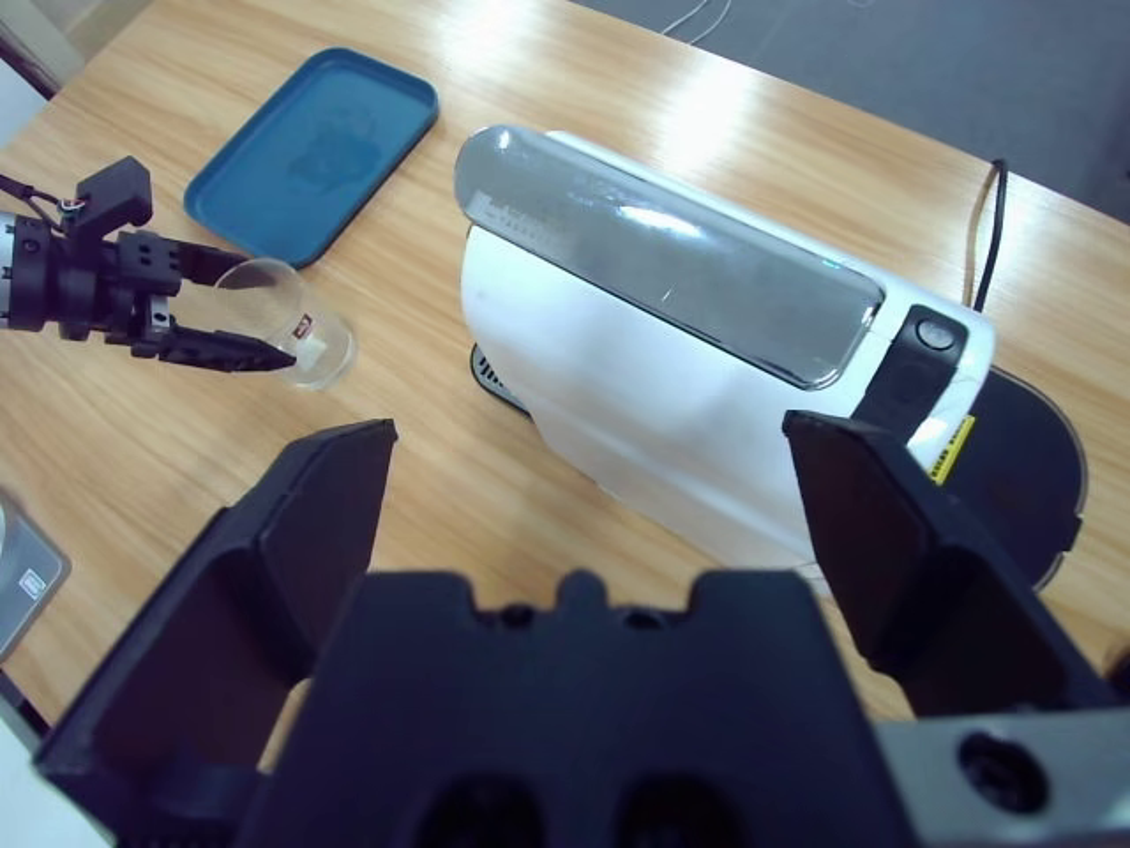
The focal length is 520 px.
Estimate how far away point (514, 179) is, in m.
0.207
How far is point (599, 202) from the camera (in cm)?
20.2
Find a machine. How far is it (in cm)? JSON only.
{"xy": [654, 354], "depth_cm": 19.7}
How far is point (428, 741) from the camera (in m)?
0.043
